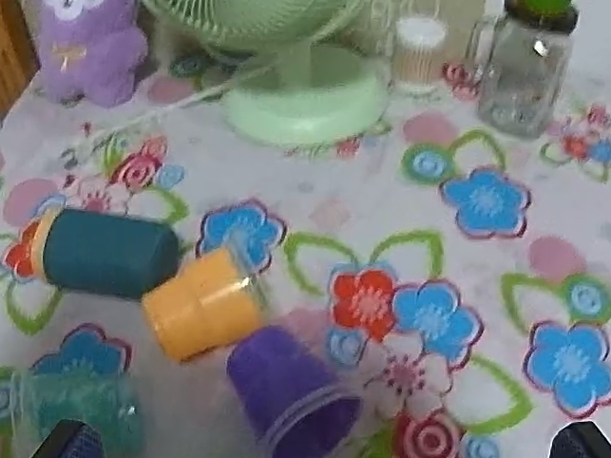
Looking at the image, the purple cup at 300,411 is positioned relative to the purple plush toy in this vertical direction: down.
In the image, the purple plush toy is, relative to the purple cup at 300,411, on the left.
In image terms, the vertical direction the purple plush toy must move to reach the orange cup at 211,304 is down.
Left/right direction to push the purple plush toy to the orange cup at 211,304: right.
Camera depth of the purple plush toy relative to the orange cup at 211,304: farther.
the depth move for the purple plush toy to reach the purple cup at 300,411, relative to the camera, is closer
